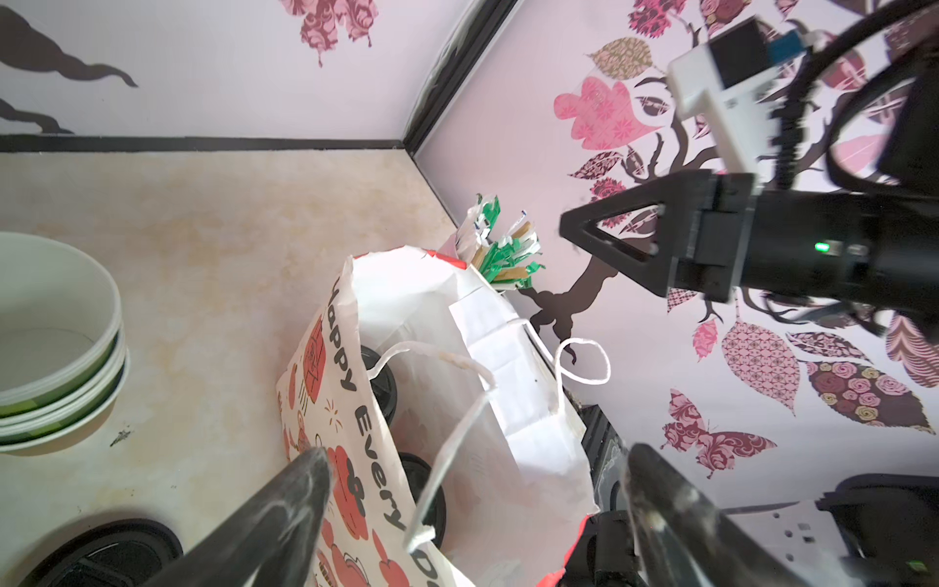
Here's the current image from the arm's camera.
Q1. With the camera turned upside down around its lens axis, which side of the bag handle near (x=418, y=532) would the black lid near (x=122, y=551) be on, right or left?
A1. right

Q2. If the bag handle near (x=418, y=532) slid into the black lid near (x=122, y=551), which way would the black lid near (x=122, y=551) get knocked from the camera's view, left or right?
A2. left

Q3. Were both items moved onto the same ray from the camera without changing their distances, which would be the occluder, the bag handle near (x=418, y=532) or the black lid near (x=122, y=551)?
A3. the bag handle

